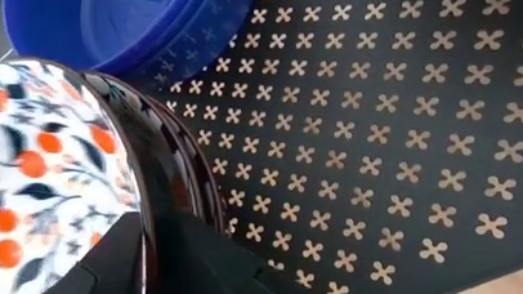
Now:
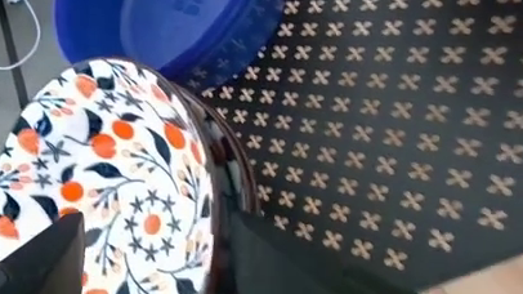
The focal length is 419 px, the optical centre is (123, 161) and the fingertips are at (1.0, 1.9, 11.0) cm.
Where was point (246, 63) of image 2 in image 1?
[216, 54]
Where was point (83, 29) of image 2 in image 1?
[38, 22]
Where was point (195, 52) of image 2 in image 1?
[151, 42]
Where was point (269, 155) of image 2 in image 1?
[242, 155]
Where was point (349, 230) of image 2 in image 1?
[331, 239]
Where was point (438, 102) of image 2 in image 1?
[427, 94]
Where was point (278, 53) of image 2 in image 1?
[251, 42]
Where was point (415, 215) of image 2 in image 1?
[403, 223]
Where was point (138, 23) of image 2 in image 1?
[99, 14]
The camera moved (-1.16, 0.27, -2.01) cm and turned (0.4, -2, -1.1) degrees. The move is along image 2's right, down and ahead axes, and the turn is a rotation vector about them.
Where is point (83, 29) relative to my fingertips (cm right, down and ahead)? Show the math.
Match in image 1: (38, 22)
Lens distortion: small
With the camera's turn undone = (38, 22) rotated by (-0.4, 2, 1.1) degrees = (56, 25)
Shift in x = 56 − 83 = -27 px
Pixels from centre = 56 − 123 = -67 px
Depth = (focal length × move right − pixels from centre × move ahead) ÷ shift = (419 × (-1.16) − (-67) × (-2.01)) ÷ (-27) = (-486.04 − 134.67) ÷ (-27) = -620.71 ÷ (-27) = 23.0 cm
Right of the camera = (x − centre x) × depth ÷ focal length = (83 − 123) × 23.0 ÷ 419 = -2.2 cm
Down from the camera = (y − centre y) × depth ÷ focal length = (29 − 161) × 23.0 ÷ 419 = -7.2 cm
Offset = (right, down, depth) − fingertips = (-2.2, -7.2, 23.0) − (1.0, 1.9, 11.0) = (-3.2, -9.1, 12.0) cm
Is that point where the fingertips would close? no
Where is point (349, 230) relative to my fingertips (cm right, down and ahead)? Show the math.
Match in image 1: (331, 239)
Lens distortion: small
With the camera's turn undone = (331, 239) rotated by (-0.4, 2, 1.1) degrees = (348, 248)
Shift in y = 248 − 230 = 18 px
Pixels from centre = 248 − 161 = 87 px
Depth = (focal length × move down − pixels from centre × move ahead) ÷ shift = (419 × 0.27 − 87 × (-2.01)) ÷ 18 = (113.13 − (-174.87)) ÷ 18 = 288 ÷ 18 = 16.0 cm
Right of the camera = (x − centre x) × depth ÷ focal length = (349 − 123) × 16.0 ÷ 419 = 8.6 cm
Down from the camera = (y − centre y) × depth ÷ focal length = (230 − 161) × 16.0 ÷ 419 = 2.6 cm
Offset = (right, down, depth) − fingertips = (8.6, 2.6, 16.0) − (1.0, 1.9, 11.0) = (7.6, 0.7, 5.0) cm
Is that point where the fingertips would close? no
